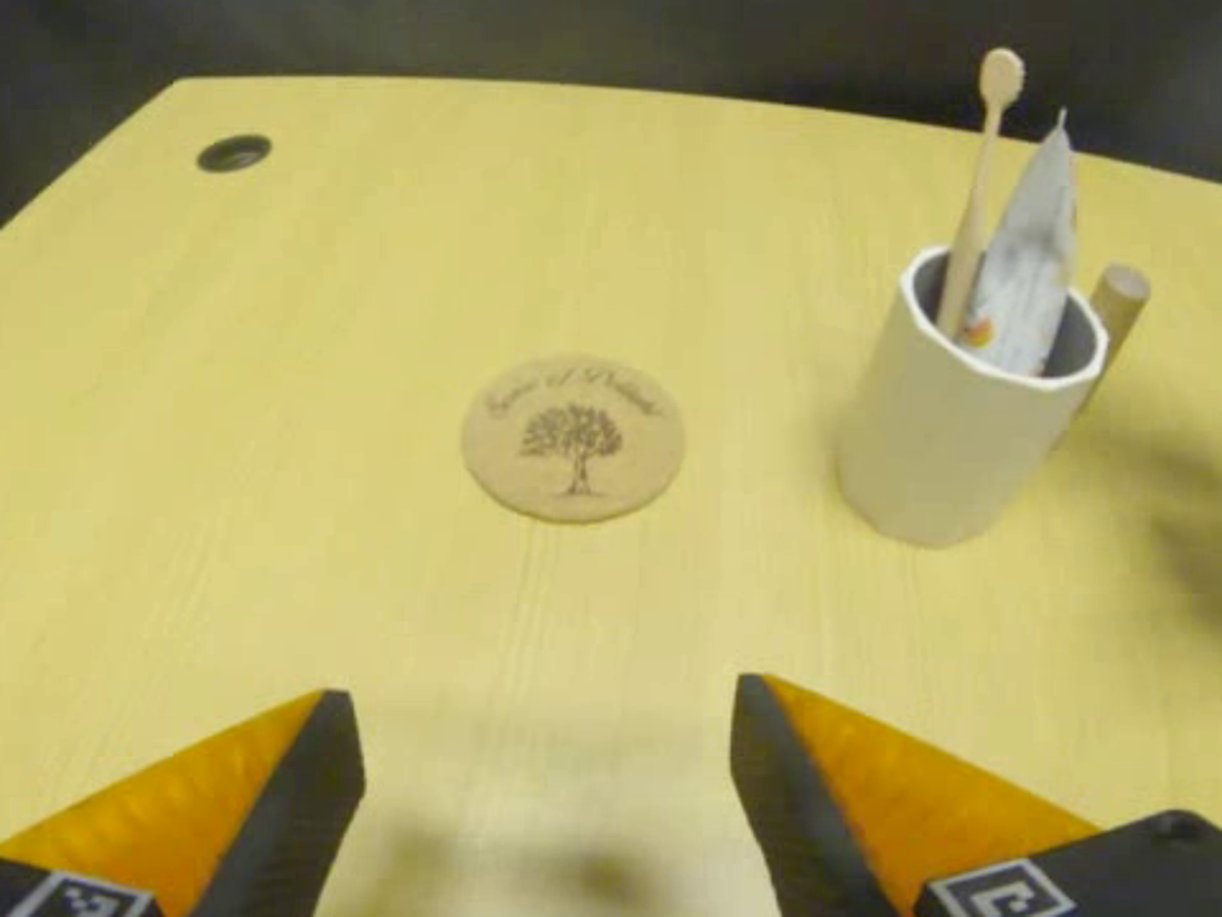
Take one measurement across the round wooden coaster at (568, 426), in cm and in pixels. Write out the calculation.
Actual span ≈ 12.4 cm
Edges: (462, 439), (683, 439)
Apparent span = 683 − 462 = 221 px
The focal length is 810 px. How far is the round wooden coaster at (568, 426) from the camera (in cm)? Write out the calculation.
Depth = focal length × actual span ÷ apparent span = 810 × 12.4 ÷ 221 = 45.4 cm
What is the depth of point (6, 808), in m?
0.268
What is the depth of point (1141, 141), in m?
0.616
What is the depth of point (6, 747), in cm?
29.6
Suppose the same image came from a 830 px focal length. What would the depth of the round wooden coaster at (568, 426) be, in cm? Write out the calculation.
Depth = focal length × actual span ÷ apparent span = 830 × 12.4 ÷ 221 = 46.6 cm
